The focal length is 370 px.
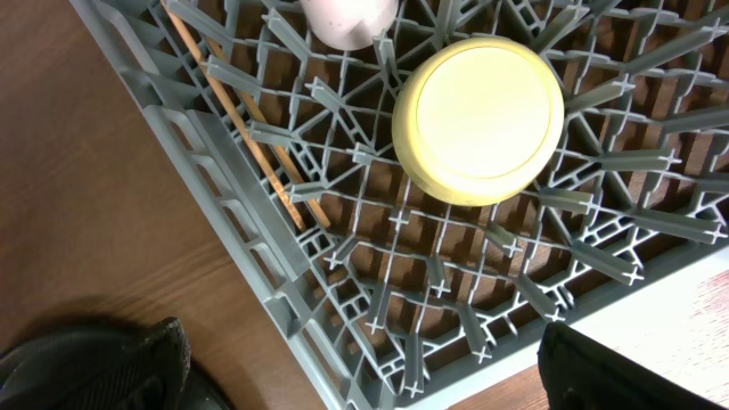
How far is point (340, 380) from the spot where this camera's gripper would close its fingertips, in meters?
0.220

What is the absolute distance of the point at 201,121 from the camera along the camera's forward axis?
306mm

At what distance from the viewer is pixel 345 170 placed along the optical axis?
33.5 cm

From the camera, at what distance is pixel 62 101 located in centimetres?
38.1

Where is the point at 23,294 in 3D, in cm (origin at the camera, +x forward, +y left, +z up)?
(41.0, 37.8, -10.1)

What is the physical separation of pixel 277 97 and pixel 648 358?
0.408 meters

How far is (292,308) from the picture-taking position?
0.279 m

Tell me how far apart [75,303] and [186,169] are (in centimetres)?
27.3

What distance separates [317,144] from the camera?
12.86 inches

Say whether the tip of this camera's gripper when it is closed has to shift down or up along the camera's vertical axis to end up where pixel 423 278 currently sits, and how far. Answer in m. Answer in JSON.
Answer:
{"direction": "down", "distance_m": 0.034}

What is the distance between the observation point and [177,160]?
0.845ft

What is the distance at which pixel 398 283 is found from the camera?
0.346 meters

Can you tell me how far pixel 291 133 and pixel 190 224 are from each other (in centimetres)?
14.6

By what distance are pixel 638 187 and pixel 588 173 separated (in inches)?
1.75

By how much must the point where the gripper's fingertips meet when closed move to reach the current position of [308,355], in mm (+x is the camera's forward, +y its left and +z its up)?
(163, 37, -71)

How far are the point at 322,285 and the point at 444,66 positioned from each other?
209mm

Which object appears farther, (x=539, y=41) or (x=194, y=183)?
(x=539, y=41)

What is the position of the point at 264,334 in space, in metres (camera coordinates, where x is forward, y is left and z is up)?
(0.372, 0.097, -0.131)

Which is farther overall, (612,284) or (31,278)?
(31,278)

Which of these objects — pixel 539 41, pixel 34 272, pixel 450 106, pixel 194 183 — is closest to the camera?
pixel 450 106

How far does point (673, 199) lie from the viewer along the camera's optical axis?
1.003 feet

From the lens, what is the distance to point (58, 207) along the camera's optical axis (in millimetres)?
393

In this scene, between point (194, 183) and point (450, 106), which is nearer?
point (450, 106)

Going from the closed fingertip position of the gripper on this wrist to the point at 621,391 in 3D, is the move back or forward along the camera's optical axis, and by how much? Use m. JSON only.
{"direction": "back", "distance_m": 0.029}

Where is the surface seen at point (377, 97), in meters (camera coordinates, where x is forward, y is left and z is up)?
(0.323, -0.014, 0.093)

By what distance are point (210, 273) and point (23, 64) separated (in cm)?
29.6

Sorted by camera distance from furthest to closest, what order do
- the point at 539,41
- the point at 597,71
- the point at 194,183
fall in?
the point at 597,71, the point at 539,41, the point at 194,183
